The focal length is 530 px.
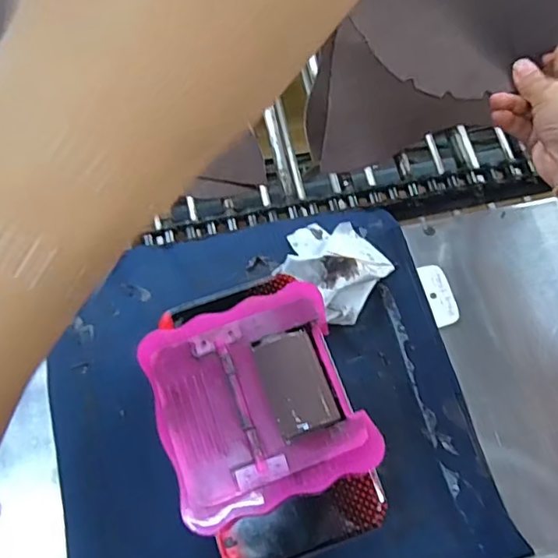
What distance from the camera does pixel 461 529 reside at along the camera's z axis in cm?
36.1

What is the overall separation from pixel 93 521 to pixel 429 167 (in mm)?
410

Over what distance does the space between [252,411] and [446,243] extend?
25.7cm

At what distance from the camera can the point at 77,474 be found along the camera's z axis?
379 millimetres

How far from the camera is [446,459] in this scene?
15.26 inches

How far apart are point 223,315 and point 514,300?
26.2 centimetres

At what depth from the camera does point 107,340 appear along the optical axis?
0.411 metres

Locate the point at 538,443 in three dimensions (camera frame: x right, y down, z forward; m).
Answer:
(0.196, 0.124, 0.398)

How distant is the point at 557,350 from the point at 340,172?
240 millimetres

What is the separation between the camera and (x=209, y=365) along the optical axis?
28.5 centimetres

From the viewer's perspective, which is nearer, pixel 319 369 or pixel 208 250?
pixel 319 369

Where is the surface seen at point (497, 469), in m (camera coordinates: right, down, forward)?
(0.162, 0.141, 0.391)

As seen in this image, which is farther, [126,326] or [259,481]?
[126,326]

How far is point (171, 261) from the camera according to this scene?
17.50 inches

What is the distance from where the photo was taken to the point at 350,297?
1.361ft

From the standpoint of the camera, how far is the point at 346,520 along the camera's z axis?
289 millimetres

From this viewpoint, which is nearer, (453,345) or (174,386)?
(174,386)

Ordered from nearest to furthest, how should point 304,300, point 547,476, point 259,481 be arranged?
point 259,481 < point 304,300 < point 547,476

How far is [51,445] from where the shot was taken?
0.391m

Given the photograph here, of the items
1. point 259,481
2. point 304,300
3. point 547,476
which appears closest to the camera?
point 259,481

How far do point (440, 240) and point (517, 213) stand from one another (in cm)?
7.4

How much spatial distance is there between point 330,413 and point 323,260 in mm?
144

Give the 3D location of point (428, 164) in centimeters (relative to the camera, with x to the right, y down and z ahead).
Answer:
(14.2, -10.9, 50.2)
